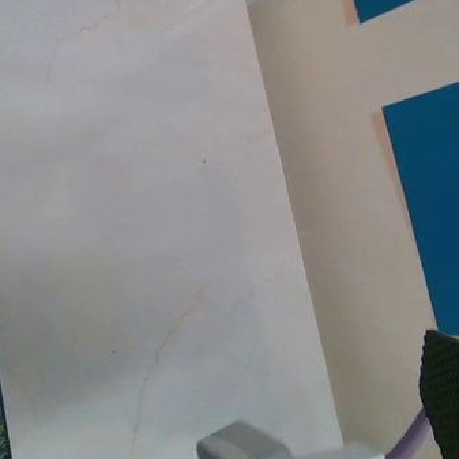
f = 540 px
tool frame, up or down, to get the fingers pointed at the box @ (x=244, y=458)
Down.

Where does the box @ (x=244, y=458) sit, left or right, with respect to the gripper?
Right.

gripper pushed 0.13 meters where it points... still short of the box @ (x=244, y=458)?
No.

